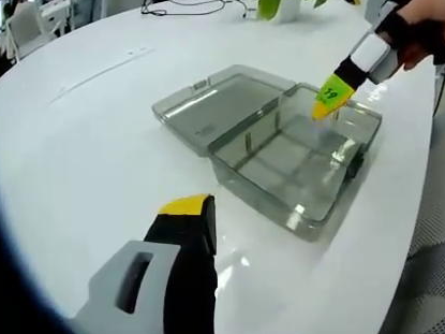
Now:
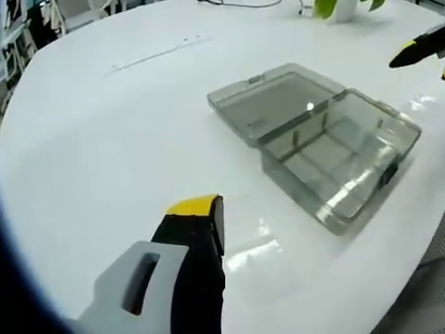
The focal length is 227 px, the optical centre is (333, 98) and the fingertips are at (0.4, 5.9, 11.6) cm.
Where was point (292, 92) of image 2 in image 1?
[240, 95]
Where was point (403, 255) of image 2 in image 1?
[387, 251]
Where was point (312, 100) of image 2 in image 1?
[262, 100]
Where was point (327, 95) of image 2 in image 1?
[277, 92]
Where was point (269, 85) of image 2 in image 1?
[216, 90]
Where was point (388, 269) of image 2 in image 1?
[375, 269]
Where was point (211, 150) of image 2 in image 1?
[162, 166]
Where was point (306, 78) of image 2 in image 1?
[253, 79]
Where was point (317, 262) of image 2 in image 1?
[296, 275]
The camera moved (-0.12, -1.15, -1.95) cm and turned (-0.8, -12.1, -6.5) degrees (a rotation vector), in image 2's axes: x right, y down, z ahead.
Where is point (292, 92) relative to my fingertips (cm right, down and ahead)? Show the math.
Match in image 1: (240, 95)
Lens distortion: small
Without the rotation = (240, 95) rotated by (0.8, 12.1, 6.5) degrees = (293, 85)
Disparity in y = 85 - 92 = -7 px, too small to triangulate
Depth by eye ≈ 32.1 cm
Right of the camera = (x - centre x) · depth / focal length = (292 - 333) · 32.1 / 227 = -5.8 cm
Down from the camera = (y - centre y) · depth / focal length = (92 - 98) · 32.1 / 227 = -0.8 cm
Offset = (right, down, depth) - fingertips = (-5.8, -0.8, 32.1) - (0.4, 5.9, 11.6) = (-6.2, -6.7, 20.5) cm
If I closed now, would that point be between the fingertips? no
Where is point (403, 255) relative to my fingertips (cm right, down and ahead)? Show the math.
Match in image 1: (387, 251)
Lens distortion: too large to triangulate
Depth by eye ≈ 17.7 cm
Right of the camera ≈ 6.9 cm
Down from the camera ≈ 15.5 cm
Offset = (right, down, depth) - fingertips = (6.9, 15.5, 17.7) - (0.4, 5.9, 11.6) = (6.5, 9.6, 6.1) cm
If I closed now, would that point be between the fingertips? no
